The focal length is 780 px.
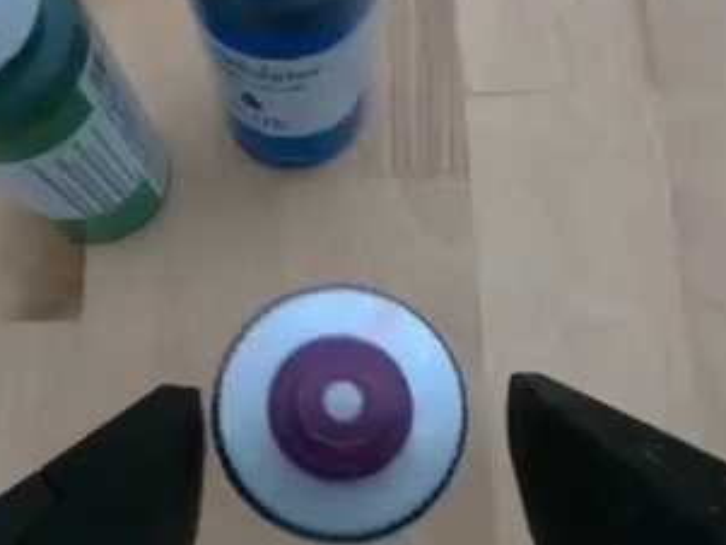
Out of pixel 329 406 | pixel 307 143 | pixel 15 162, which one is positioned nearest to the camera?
pixel 329 406

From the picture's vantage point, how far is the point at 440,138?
0.19 meters

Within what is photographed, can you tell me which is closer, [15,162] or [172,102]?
[15,162]

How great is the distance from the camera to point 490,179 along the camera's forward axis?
189mm

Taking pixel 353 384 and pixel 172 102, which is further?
pixel 172 102

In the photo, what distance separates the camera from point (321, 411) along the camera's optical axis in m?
0.08

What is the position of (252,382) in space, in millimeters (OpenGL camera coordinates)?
(-12, -12, -85)

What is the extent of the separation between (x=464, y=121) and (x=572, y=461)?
4.64 inches

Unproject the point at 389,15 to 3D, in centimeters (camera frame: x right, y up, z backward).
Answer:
(0.6, 6.5, -19.9)

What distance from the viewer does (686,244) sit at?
7.19 inches

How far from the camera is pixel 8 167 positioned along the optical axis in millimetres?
129

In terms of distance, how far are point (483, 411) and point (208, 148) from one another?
9.0 cm

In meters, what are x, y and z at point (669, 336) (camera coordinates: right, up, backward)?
(0.066, -0.014, -0.178)

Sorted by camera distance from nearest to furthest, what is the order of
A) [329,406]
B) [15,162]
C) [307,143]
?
[329,406]
[15,162]
[307,143]

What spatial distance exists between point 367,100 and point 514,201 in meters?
0.04

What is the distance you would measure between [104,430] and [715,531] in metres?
0.06

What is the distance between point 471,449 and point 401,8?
109 millimetres

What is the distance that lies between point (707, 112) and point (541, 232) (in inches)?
1.95

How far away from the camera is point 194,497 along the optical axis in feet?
0.31

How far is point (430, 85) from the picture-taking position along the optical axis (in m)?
0.20

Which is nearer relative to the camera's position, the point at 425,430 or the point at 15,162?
the point at 425,430

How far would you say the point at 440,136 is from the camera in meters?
0.19

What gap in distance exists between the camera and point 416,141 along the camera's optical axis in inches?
7.57
